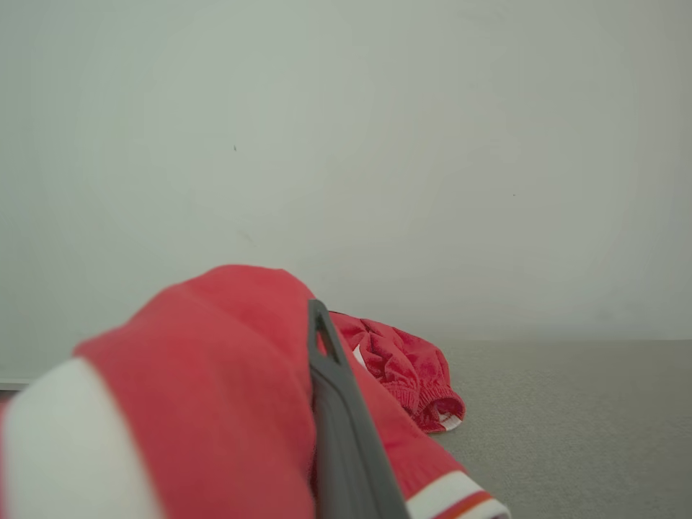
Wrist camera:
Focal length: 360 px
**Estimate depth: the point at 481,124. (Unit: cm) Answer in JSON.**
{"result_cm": 66.5}

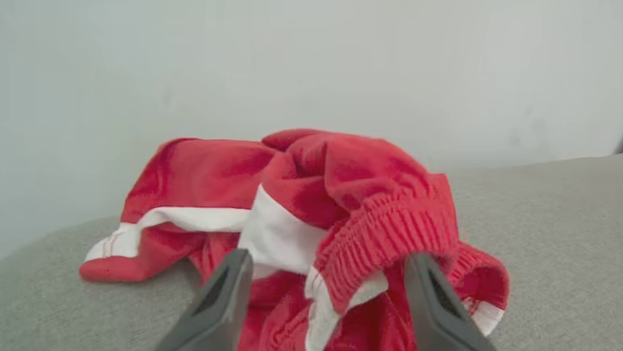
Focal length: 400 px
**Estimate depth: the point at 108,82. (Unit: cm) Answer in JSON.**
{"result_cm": 46.0}

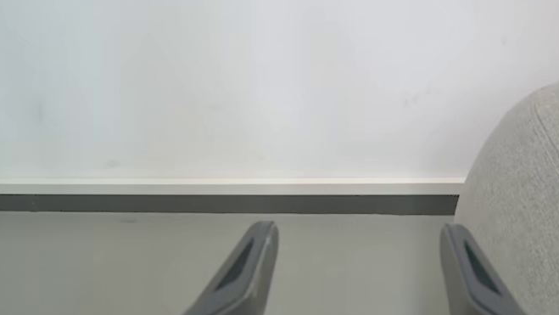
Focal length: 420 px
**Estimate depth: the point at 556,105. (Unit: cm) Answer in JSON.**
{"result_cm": 24.6}

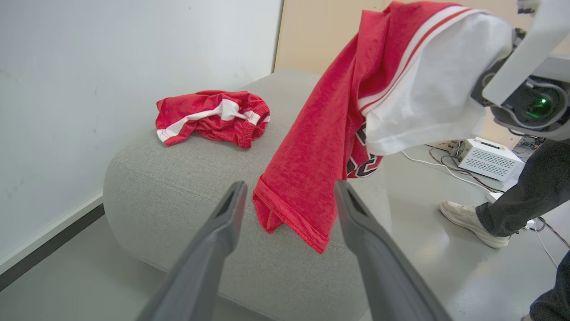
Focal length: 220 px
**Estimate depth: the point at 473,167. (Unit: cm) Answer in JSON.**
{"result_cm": 127.9}

